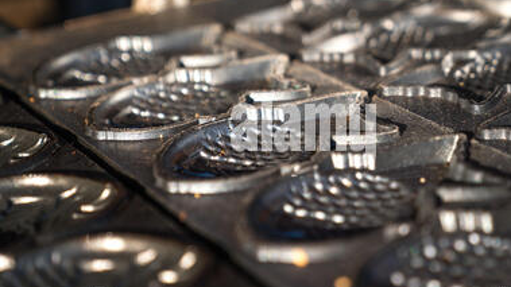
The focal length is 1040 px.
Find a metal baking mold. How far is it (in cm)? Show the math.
Location: (240, 167)
Edges: (157, 175), (394, 127)
Size in pixels = √((394 − 157)² + (175 − 127)²) = 242 px
True size ≈ 12.5 cm
Distance from the camera = focal length × true size / size in pixels = 1040 × 12.5 / 242 = 53.7 cm
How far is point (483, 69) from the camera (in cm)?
64.0
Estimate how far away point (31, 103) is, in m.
0.62
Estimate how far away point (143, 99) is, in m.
0.62
